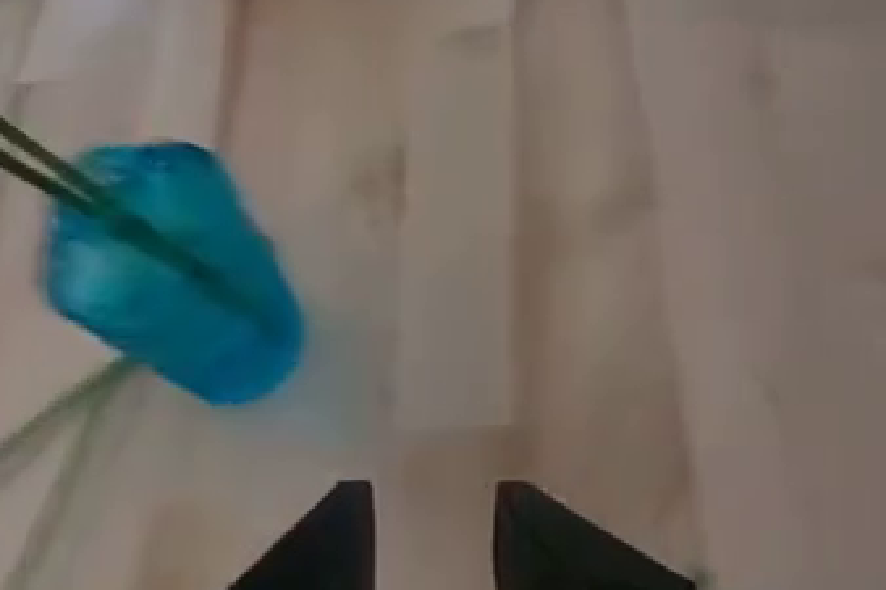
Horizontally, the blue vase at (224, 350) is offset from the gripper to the left.
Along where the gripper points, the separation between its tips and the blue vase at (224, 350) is 17.7 centimetres.
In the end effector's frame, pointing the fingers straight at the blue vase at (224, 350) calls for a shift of 5.9 centimetres left and 3.3 centimetres down.
